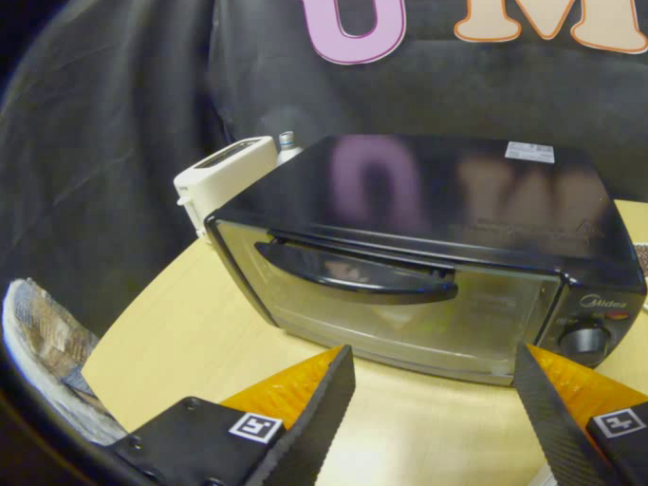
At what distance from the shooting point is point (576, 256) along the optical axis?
0.420 feet

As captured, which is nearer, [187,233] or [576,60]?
[576,60]

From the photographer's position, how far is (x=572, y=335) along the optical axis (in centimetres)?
13.4

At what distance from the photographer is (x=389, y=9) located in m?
0.449

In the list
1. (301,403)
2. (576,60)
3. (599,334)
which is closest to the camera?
(301,403)

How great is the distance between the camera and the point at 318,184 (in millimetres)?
275

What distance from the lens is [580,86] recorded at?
1.152 ft

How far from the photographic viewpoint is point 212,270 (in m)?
0.543

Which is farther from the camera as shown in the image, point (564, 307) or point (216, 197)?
point (216, 197)

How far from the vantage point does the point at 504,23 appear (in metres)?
0.353

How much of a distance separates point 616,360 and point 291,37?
3.026ft

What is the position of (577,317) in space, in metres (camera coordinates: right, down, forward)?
(0.136, 0.053, 0.127)

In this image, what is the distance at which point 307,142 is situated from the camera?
798 millimetres

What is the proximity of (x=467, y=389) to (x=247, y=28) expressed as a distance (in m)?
0.974

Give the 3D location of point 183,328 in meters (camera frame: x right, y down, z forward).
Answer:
(-0.239, 0.152, 0.449)

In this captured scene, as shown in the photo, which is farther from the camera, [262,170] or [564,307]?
[262,170]

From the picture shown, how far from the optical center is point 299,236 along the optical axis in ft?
0.718

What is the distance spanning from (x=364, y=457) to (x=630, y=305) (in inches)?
11.14

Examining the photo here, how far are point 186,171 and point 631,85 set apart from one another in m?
0.877

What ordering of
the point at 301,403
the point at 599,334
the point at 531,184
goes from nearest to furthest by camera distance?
the point at 301,403, the point at 599,334, the point at 531,184

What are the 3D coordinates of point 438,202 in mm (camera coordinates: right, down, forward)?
(80, -33, 207)

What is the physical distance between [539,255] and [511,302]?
0.037 meters

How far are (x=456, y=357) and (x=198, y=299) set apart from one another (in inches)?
16.45
